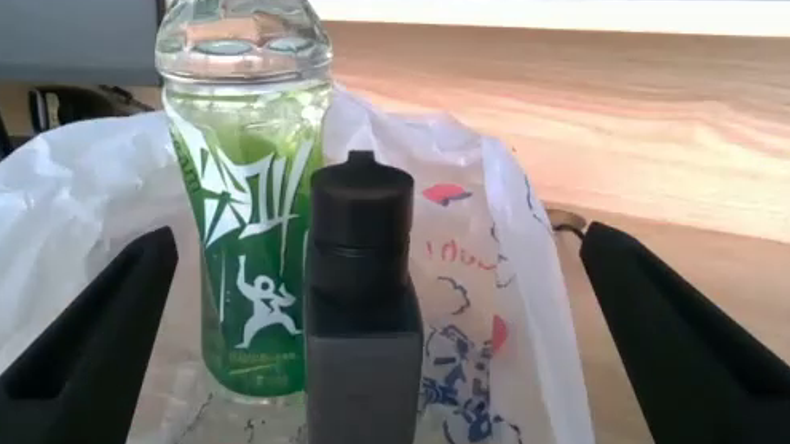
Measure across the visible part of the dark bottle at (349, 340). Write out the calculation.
True size ≈ 3.4 cm
Opposite edges: (307, 340), (422, 340)
Size in the image = 422 - 307 = 115 px
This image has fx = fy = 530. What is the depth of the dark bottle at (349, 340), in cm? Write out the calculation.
Distance = focal length × true size / size in the image = 530 × 3.4 / 115 = 15.7 cm
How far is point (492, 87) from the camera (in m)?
0.488
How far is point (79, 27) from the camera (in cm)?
51.4
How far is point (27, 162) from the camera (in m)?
0.208
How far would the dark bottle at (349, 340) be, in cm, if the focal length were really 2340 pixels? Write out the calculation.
Distance = focal length × true size / size in the image = 2340 × 3.4 / 115 = 69.2 cm
